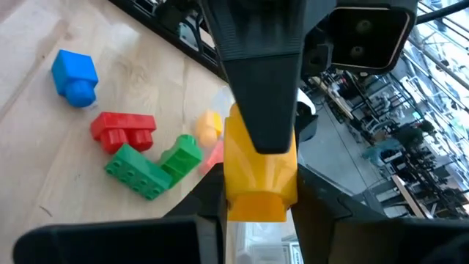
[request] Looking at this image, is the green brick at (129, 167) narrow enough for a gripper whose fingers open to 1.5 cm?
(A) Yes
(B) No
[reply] B
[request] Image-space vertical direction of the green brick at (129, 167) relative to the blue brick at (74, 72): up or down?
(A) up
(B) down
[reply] B
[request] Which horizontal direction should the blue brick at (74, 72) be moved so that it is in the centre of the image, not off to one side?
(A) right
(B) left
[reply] A
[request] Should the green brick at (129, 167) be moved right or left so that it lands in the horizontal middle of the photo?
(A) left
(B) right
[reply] B
